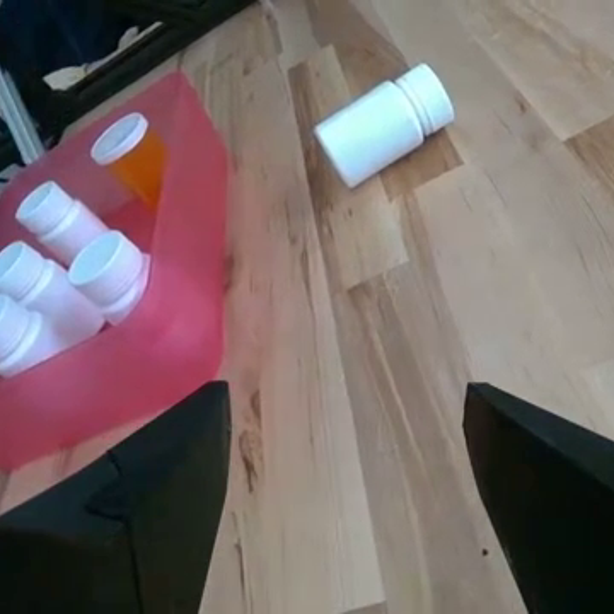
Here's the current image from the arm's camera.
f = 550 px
Prompt: Wrist camera view: which way, up or down, to aim the gripper at the orange-bodied bottle? Answer in a sentence.
Response: It has to go up to point at the orange-bodied bottle.

Prompt: Left or right: where is the orange-bodied bottle relative to the jaws? Tell me briefly.
Response: Left, judging by the image.

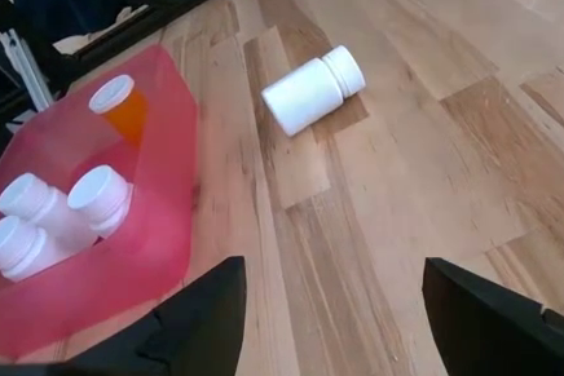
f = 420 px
Prompt: Left or right: where is the orange-bodied bottle relative to the jaws? Tell me briefly.
Response: Left, judging by the image.

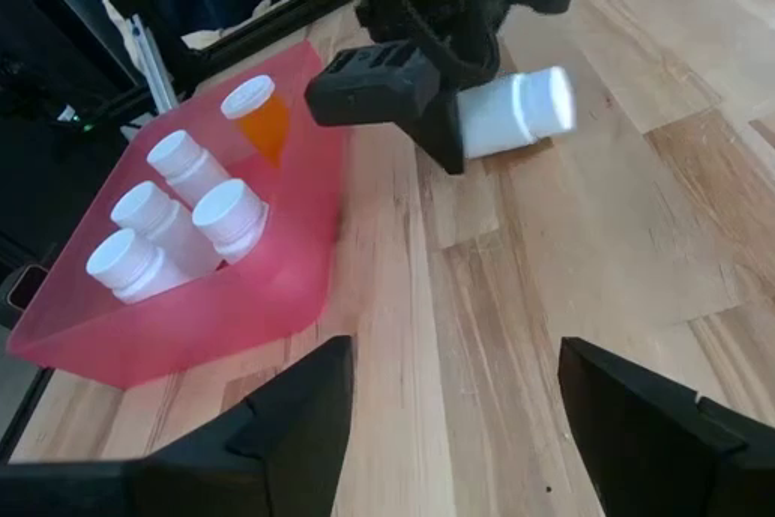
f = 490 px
Prompt: Left or right: where is the orange-bodied bottle relative to the jaws? Tell me briefly.
Response: Left, judging by the image.

